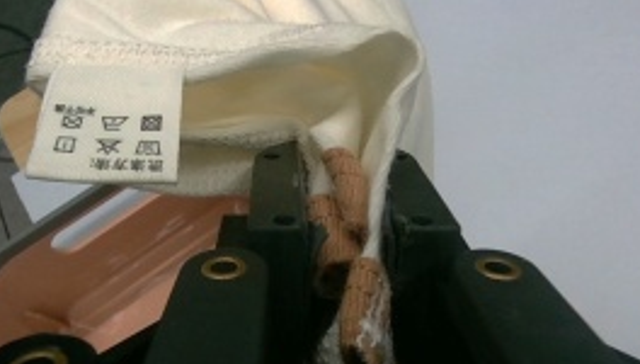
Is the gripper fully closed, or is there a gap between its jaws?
The gripper is not fully closed, as there is a gap between its jaws with fabric in it.

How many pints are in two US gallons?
There are 16 US pints in two US gallons.

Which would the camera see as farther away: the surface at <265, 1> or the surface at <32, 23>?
surface at <32, 23>

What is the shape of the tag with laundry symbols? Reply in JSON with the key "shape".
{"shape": "rectangular"}

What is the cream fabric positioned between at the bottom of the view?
Part of the cream fabric is between the two dark gripper jaws.

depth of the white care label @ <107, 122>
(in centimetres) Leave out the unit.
9.4

